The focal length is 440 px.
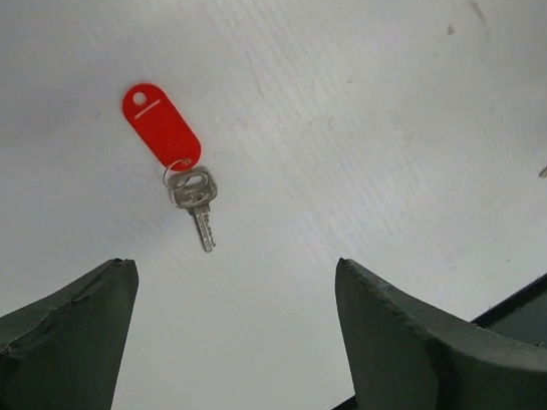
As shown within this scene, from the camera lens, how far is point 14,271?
8.78 inches

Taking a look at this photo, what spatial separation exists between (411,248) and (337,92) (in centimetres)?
12.8

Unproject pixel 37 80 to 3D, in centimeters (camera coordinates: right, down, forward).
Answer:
(-10.5, -5.5, 18.6)

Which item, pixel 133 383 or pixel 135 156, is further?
pixel 133 383

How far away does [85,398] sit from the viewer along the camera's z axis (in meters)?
0.099

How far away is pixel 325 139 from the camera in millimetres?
245

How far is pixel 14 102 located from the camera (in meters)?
0.187

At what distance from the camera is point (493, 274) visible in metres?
0.345

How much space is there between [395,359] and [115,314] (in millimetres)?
78

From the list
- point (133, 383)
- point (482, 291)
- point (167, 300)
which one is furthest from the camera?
point (482, 291)

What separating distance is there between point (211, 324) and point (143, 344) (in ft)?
0.150

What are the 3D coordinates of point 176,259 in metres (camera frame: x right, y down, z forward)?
(-0.057, 0.032, 0.251)

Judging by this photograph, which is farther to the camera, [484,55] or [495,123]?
[495,123]

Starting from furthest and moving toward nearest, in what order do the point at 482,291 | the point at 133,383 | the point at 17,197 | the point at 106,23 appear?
the point at 482,291 > the point at 133,383 > the point at 17,197 > the point at 106,23

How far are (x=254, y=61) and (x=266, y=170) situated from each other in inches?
2.33

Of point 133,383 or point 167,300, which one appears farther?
point 133,383

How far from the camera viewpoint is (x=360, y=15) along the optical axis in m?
0.219

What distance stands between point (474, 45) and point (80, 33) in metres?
0.202

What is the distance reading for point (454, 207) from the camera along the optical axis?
299 millimetres

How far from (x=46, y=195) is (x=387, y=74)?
0.617ft

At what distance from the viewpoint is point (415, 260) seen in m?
0.312

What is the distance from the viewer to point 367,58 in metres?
0.231

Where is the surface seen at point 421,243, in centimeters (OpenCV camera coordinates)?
(10.0, 2.6, 30.6)
